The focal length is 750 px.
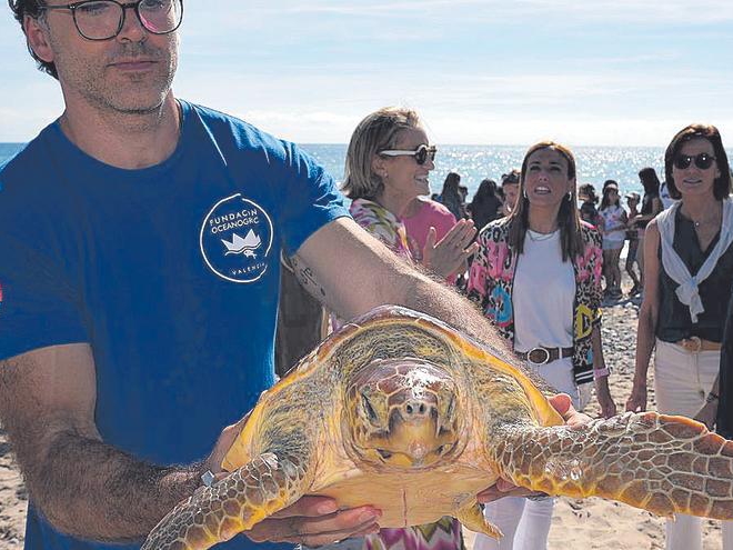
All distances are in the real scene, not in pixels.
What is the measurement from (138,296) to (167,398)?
0.30 meters

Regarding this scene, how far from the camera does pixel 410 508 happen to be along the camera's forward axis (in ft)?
7.01

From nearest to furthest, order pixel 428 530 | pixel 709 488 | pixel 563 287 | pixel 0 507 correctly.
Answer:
1. pixel 709 488
2. pixel 428 530
3. pixel 563 287
4. pixel 0 507

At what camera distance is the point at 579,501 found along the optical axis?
17.8ft

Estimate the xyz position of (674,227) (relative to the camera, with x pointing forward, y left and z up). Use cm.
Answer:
(434, -181, 28)

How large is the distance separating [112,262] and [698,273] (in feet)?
10.8

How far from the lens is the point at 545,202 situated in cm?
436

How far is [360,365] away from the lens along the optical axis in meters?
2.09

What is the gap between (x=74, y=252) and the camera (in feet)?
6.67

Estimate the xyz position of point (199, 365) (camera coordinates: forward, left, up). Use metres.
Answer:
(2.12, 0.47, -0.25)

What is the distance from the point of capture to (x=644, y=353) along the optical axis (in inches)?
180

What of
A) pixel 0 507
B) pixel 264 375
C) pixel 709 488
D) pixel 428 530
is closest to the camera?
pixel 709 488

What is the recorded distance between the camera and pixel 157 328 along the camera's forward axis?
6.80ft

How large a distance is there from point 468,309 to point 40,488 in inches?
51.4

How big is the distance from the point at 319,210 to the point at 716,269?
2735 millimetres

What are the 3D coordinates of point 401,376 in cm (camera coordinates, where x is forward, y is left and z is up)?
(181, -8, -24)

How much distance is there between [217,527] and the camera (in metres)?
1.70

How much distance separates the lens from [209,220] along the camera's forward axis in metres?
2.17

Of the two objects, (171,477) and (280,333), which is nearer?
(171,477)

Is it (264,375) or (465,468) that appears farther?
(264,375)

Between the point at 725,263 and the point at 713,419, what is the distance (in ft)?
2.90

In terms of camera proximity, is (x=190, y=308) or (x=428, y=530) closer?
(x=190, y=308)

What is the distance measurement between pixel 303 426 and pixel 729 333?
2537 mm
